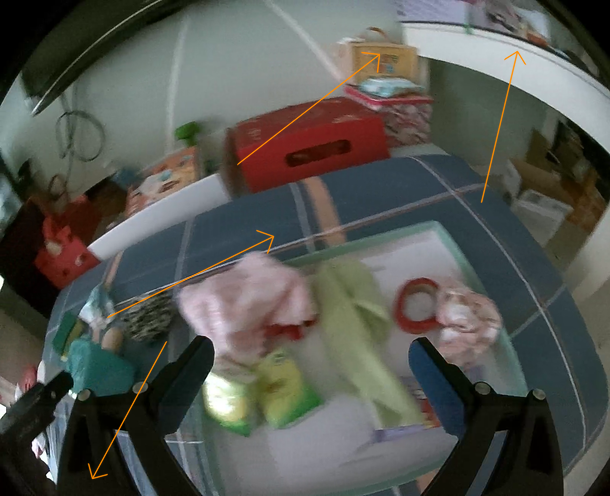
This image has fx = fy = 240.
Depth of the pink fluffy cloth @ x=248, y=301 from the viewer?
18.4 centimeters
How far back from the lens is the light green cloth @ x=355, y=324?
20.4 centimeters
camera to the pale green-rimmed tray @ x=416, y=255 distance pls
25.0 centimeters
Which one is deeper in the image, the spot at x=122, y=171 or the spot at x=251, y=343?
The spot at x=122, y=171
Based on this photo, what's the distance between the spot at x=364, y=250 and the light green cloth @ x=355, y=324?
8.9 centimeters
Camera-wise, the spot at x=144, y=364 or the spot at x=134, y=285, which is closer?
The spot at x=144, y=364
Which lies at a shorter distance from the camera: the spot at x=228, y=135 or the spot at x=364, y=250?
The spot at x=364, y=250
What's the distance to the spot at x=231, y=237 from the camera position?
33.3 centimeters
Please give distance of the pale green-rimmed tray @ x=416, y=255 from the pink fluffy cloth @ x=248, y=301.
19.0 centimeters
